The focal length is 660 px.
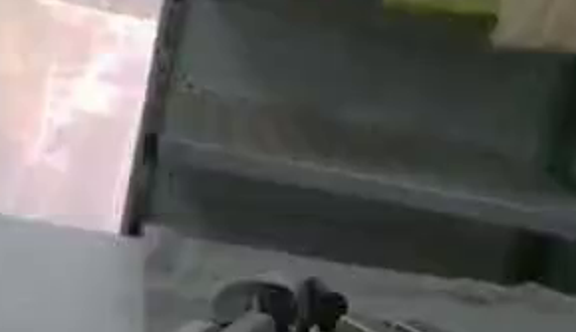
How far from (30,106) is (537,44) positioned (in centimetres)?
114.8

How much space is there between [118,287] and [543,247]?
1.320 meters

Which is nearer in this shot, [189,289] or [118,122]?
[189,289]

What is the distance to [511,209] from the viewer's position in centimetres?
116.8

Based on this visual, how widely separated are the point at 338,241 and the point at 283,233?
5.17 inches

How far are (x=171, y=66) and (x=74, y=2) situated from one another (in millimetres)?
373

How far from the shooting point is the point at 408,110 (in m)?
1.489

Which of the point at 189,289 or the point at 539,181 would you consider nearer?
the point at 189,289

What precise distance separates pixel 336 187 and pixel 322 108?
0.394 m

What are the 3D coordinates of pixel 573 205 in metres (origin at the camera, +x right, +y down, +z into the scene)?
(0.548, 0.076, 1.292)

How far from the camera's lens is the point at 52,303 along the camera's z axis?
392mm

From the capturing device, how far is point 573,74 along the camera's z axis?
1.516m

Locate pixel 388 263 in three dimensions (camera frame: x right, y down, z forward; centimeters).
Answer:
(23.3, 22.7, 156.3)

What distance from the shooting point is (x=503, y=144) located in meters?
1.555

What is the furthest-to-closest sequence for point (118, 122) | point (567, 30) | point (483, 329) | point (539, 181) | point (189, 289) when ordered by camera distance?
point (118, 122)
point (539, 181)
point (567, 30)
point (483, 329)
point (189, 289)

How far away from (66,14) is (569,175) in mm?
1216

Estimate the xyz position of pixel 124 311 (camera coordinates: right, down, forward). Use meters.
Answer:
(-0.101, 0.089, 0.403)

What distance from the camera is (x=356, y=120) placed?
147.4cm

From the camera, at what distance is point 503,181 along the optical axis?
1321mm

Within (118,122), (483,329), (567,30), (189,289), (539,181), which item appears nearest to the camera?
(189,289)

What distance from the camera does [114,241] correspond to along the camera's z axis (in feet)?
1.608

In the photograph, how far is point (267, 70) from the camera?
1404 mm

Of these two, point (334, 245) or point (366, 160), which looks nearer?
point (366, 160)
